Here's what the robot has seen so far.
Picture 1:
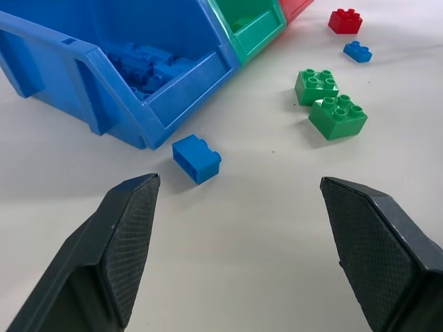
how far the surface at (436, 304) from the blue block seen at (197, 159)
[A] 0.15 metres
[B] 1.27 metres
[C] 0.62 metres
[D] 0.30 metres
[A] 0.15 metres
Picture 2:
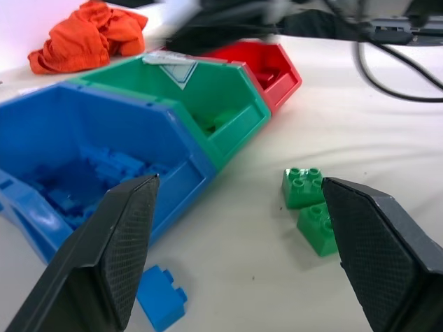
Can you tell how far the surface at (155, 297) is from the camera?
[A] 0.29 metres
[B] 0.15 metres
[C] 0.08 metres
[B] 0.15 metres
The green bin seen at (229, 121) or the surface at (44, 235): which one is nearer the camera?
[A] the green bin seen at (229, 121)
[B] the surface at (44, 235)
[B] the surface at (44, 235)
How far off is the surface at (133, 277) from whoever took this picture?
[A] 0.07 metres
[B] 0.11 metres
[A] 0.07 metres
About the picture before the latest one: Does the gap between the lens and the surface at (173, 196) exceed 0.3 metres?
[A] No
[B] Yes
[A] No
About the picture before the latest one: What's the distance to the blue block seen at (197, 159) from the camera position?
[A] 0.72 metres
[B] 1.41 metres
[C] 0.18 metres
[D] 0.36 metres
[C] 0.18 metres
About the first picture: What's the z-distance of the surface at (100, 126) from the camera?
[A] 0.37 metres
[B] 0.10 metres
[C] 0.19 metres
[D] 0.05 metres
[C] 0.19 metres
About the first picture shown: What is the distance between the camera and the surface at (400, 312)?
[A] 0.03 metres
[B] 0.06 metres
[B] 0.06 metres
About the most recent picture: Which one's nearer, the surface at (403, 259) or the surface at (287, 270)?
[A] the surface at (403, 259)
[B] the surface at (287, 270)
[A] the surface at (403, 259)
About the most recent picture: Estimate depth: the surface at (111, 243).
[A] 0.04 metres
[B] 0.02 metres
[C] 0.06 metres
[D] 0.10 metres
[C] 0.06 metres
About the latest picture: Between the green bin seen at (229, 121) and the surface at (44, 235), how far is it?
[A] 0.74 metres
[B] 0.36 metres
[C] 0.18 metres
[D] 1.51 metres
[C] 0.18 metres
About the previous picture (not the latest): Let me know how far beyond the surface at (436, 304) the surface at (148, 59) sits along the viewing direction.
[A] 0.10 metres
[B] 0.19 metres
[B] 0.19 metres
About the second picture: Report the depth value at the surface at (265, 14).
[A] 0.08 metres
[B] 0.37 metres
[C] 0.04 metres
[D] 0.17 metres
[D] 0.17 metres
